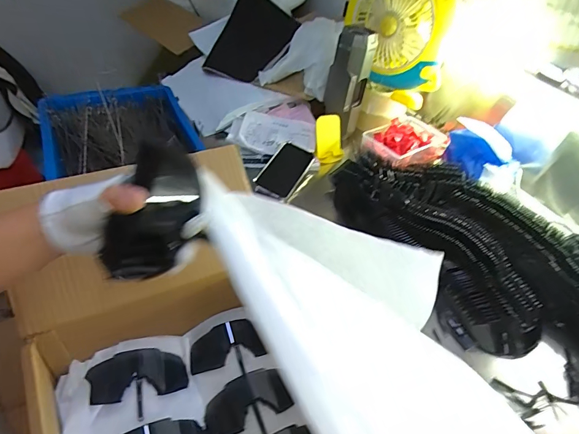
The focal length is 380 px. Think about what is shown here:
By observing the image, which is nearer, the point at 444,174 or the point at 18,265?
the point at 18,265

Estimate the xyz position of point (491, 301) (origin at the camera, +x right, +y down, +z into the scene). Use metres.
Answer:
(0.294, 0.123, 0.553)

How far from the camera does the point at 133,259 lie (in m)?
0.347

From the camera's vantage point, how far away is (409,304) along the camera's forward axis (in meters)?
0.482

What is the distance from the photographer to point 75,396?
474 millimetres

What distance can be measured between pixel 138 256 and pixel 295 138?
0.543m

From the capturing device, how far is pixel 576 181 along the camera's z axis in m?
0.766

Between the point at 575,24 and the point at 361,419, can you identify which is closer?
the point at 361,419

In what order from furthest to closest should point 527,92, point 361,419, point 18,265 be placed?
1. point 527,92
2. point 18,265
3. point 361,419

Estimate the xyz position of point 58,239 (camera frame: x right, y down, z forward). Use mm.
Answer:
(-205, 20, 338)

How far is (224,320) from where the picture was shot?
1.838ft

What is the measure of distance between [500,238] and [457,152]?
0.873 feet

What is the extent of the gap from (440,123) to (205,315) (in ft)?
2.657

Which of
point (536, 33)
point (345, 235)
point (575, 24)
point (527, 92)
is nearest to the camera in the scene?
point (345, 235)

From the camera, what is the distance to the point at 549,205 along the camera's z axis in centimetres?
82.9

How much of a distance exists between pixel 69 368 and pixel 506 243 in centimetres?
69.3

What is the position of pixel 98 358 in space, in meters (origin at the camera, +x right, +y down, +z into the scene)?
(-0.245, 0.182, 0.488)

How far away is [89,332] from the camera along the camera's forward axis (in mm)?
470

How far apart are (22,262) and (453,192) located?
0.688m

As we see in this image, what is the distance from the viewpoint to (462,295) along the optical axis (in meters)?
0.570

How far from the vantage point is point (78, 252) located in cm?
35.0

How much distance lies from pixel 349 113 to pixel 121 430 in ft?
2.389

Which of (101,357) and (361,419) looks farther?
(101,357)
